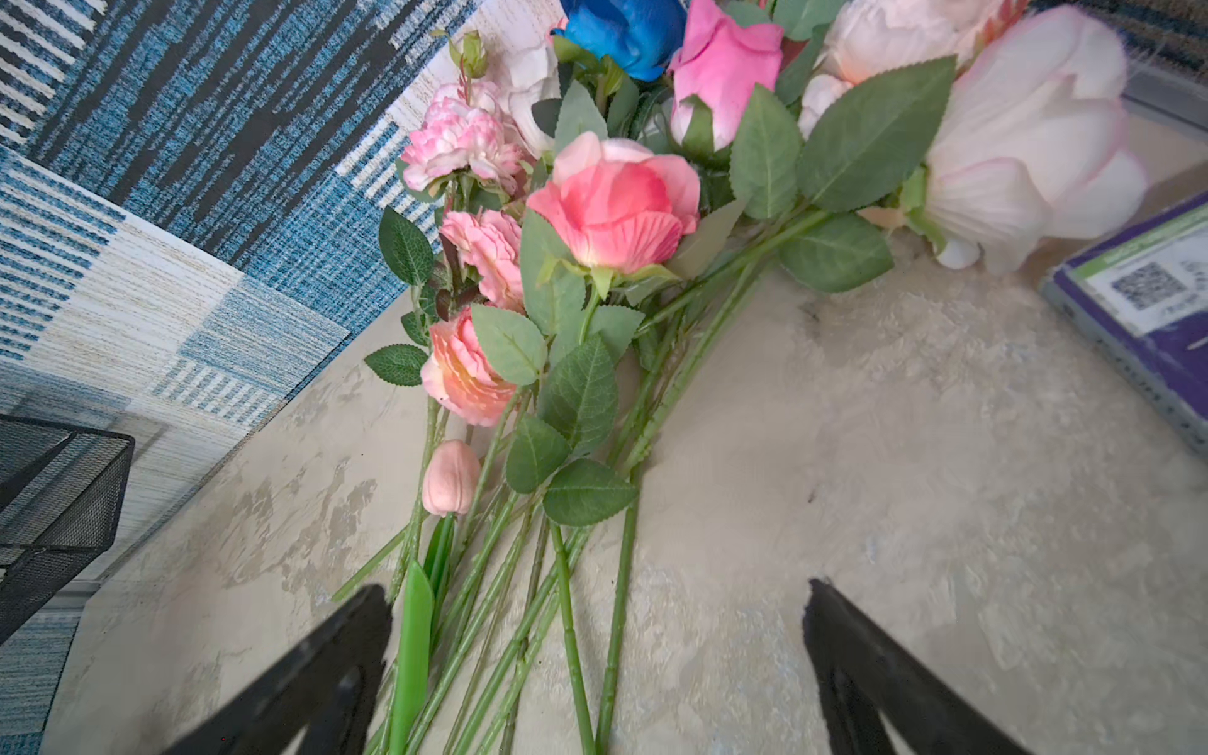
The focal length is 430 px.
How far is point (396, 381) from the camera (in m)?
0.272
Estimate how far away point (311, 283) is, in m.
0.444
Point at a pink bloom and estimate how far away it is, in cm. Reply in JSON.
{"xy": [618, 200], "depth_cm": 17.8}
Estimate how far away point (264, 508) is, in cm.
43.4
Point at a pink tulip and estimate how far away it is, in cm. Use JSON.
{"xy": [450, 478], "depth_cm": 24.7}
